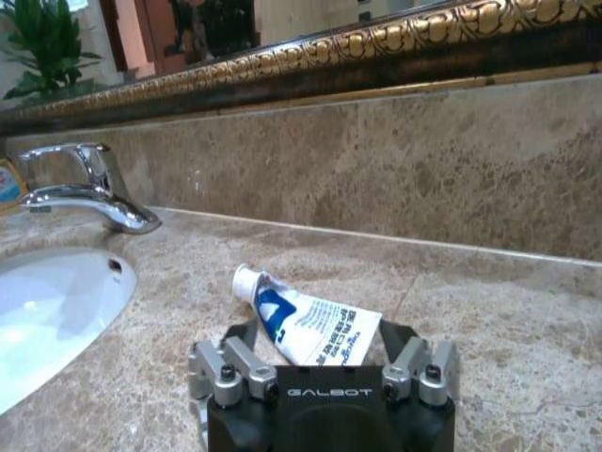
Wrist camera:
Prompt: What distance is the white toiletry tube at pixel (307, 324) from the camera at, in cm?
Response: 25.3cm

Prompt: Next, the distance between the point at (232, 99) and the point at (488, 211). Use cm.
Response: 33.8cm

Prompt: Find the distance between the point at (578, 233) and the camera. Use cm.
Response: 27.3cm

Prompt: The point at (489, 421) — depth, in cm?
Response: 18.2cm

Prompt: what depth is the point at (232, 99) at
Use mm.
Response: 434mm

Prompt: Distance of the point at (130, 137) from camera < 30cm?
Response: no

